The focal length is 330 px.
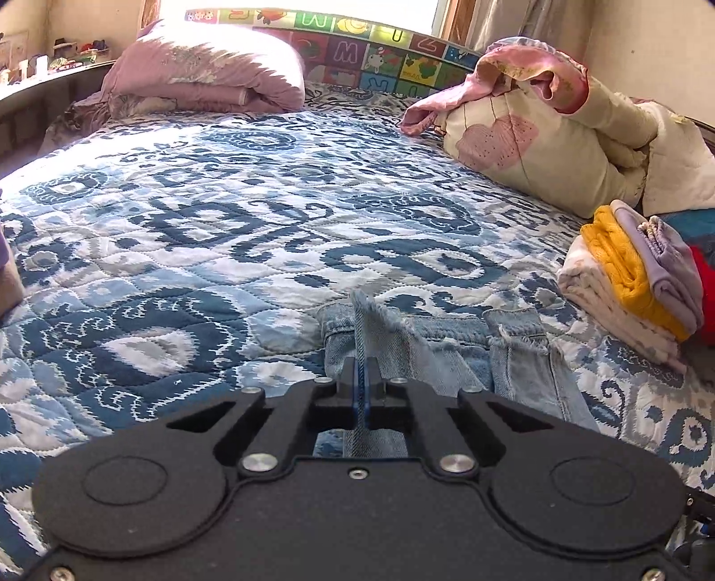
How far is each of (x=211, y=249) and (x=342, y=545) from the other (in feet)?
1.03

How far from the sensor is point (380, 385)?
0.352 ft

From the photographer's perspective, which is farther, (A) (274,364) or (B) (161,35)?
(B) (161,35)

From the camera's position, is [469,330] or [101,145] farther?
[101,145]

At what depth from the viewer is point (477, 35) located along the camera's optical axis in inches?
44.34

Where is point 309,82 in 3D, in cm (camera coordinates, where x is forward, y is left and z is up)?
(125.6, 21.8, 90.7)

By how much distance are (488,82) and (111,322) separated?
2.829 feet

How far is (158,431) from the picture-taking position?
0.201ft

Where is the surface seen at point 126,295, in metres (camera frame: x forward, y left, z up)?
(0.235, 0.199, -0.006)

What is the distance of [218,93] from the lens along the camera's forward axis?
776 mm

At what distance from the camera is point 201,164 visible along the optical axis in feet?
1.57

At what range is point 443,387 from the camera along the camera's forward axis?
0.680 ft

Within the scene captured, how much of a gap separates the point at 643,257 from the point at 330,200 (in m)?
0.42

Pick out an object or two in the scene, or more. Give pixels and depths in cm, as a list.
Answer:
- light-blue jeans [452, 353]: 24.1 cm
- blue patterned quilt [224, 233]: 33.5 cm
- headboard mat [358, 49]: 117.1 cm
- pillow [206, 76]: 72.0 cm

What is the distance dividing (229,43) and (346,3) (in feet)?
2.44

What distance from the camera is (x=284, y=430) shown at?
0.231 feet

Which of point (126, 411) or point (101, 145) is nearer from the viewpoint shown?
point (126, 411)

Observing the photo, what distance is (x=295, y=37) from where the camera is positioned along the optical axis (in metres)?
1.10
